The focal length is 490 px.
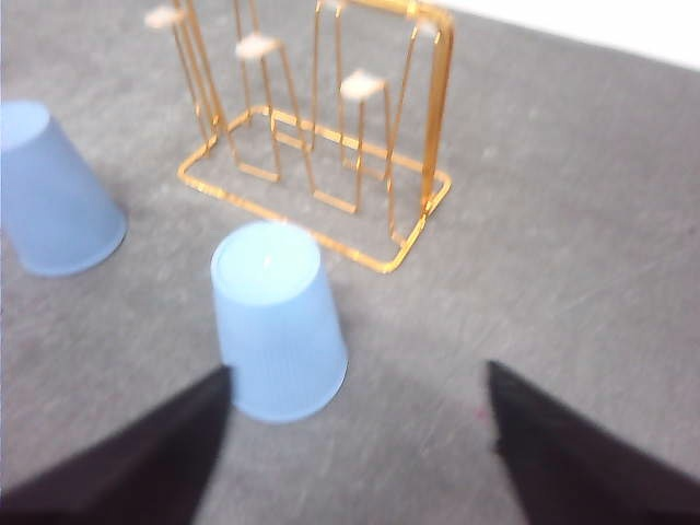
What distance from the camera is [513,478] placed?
0.108 metres

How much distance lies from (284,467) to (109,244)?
22.8 centimetres

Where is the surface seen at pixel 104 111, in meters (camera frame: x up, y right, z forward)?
(0.157, -0.267, 0.521)

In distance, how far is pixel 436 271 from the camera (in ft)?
1.275

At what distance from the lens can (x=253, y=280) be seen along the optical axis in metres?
0.248

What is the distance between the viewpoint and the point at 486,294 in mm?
375

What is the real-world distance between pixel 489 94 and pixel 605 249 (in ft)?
0.767

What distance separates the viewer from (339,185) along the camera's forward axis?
45.1cm

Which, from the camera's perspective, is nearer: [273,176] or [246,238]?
[246,238]

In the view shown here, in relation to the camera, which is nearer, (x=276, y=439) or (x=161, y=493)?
(x=161, y=493)

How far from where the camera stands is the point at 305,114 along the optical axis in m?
0.521

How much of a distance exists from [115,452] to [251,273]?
170 millimetres

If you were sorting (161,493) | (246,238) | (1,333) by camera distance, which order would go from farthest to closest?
(1,333) > (246,238) > (161,493)

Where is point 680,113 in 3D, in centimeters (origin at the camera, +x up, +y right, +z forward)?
(15.8, 34.3, 53.0)

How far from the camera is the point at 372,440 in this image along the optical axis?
30.4 centimetres

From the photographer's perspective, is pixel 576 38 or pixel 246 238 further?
pixel 576 38

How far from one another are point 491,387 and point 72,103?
567mm

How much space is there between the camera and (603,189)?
452mm

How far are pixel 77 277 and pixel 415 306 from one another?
0.260 meters

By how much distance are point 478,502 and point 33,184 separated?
0.344m

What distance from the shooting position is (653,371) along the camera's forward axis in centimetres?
33.6

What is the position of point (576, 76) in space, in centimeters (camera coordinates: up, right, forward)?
(21.4, 25.2, 57.6)

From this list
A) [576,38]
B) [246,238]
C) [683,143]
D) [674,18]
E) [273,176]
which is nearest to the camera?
[246,238]
